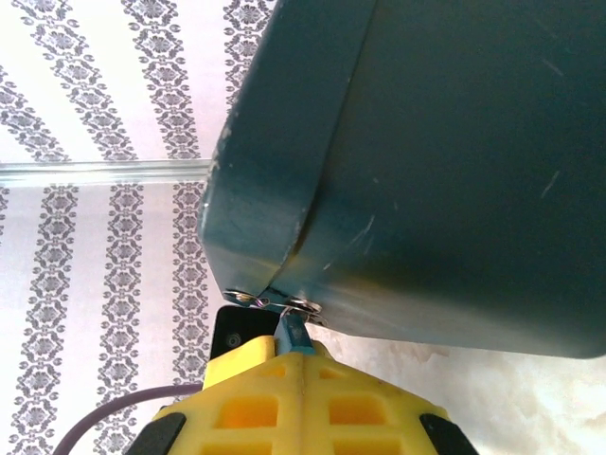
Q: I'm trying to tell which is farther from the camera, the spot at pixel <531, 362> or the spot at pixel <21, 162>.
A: the spot at pixel <21, 162>
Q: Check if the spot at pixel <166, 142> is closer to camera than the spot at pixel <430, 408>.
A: no
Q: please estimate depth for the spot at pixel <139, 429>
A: about 67.4 cm
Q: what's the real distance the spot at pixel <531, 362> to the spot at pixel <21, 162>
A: about 96.4 cm
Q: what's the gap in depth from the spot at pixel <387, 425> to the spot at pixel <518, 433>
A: about 9.2 cm
